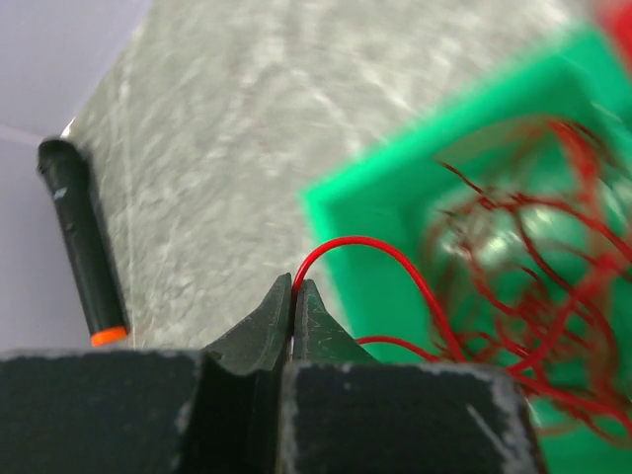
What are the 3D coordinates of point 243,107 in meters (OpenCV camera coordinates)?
(-0.057, -0.106, 0.309)

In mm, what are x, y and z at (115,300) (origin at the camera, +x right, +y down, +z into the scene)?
(-214, 66, 413)

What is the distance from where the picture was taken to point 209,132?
13.10 inches

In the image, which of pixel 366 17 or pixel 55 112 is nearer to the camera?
pixel 366 17

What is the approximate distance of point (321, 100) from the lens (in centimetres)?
26.5

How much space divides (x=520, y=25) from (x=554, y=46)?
9.4 centimetres

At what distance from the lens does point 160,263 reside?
37.7 centimetres

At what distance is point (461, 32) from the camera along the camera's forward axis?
0.691ft

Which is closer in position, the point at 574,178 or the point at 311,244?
the point at 574,178

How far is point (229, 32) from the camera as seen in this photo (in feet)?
1.041

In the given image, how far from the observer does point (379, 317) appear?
168mm

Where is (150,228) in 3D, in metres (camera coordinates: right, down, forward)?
(-0.165, -0.011, 0.387)

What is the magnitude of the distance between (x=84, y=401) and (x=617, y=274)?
208 millimetres

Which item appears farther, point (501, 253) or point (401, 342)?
point (501, 253)

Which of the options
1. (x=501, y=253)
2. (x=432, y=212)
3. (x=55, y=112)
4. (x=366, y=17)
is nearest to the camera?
(x=501, y=253)

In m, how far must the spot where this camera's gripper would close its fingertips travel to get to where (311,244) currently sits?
0.123

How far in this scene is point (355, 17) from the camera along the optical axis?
24.9 cm

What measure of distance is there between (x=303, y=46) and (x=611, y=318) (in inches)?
9.65

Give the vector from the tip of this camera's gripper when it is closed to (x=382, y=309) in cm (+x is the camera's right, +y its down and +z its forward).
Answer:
(3.6, 1.4, 2.3)

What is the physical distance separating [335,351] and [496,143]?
12.5cm

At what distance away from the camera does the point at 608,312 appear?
17.3 cm

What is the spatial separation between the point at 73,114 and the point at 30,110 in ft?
0.146

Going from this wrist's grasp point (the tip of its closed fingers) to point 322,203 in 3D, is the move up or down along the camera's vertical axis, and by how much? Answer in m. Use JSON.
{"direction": "up", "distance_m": 0.033}

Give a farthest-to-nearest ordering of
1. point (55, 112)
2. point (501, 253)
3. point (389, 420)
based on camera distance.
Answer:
point (55, 112) → point (501, 253) → point (389, 420)

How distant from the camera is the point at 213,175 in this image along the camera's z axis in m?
0.331

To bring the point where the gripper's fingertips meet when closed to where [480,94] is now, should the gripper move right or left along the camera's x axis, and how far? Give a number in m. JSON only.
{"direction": "right", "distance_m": 0.063}

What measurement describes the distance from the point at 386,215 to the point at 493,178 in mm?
57
